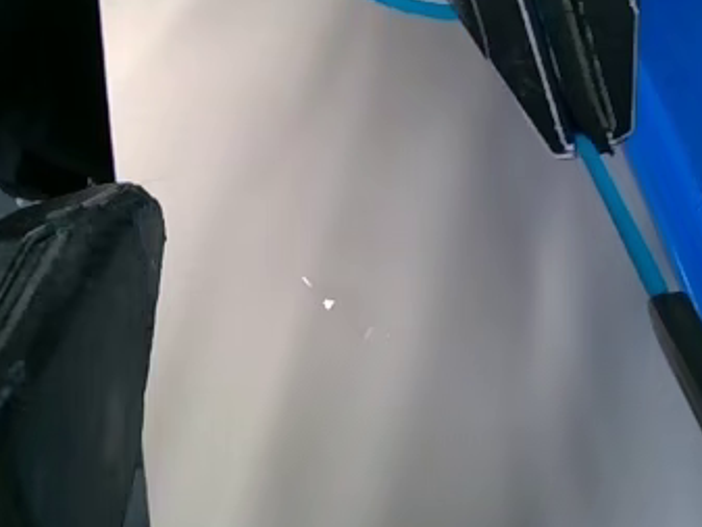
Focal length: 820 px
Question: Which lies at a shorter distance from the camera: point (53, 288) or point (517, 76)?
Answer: Point (53, 288)

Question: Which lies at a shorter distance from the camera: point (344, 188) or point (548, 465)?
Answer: Point (548, 465)

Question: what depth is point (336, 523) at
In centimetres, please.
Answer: 22.6 cm

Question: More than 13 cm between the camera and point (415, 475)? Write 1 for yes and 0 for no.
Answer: 1

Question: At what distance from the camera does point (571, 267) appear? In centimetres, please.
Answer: 22.8 cm

